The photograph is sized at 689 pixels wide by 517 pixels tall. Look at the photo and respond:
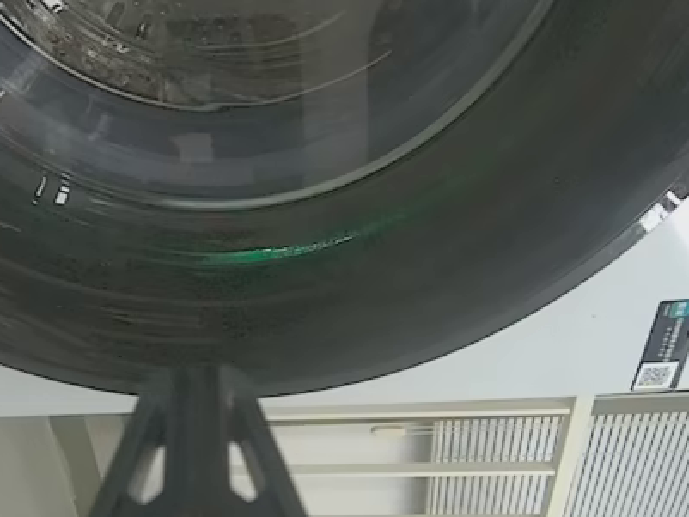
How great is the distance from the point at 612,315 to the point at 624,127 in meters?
0.146

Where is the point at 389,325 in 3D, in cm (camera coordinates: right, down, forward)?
(2.2, 3.5, 43.7)

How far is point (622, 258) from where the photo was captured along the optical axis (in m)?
0.482

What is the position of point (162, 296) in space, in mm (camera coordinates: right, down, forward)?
(-93, 20, 423)

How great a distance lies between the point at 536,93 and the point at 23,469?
1.427 meters

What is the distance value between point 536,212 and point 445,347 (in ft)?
0.278

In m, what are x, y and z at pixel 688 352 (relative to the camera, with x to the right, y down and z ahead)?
(0.201, 0.058, 0.532)

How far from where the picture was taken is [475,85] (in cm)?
40.2

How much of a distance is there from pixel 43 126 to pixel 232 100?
98 mm

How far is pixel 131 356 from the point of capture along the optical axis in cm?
43.0

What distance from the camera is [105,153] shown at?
0.426m

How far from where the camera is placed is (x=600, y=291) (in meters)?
0.492

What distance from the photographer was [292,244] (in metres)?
0.423

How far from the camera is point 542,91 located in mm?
393

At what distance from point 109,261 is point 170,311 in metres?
0.041

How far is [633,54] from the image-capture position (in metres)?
0.379

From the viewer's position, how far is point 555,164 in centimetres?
40.4
